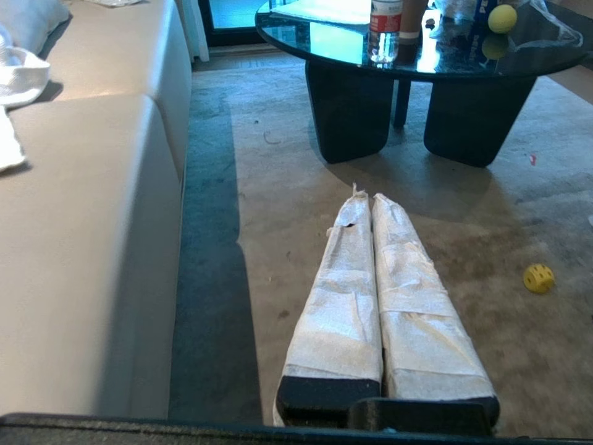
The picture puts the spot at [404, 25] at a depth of 94.8 cm.
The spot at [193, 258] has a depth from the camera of 104.6 cm.
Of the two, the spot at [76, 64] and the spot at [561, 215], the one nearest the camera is the spot at [76, 64].
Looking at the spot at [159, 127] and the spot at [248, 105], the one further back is the spot at [248, 105].
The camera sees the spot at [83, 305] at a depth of 41.0 cm.
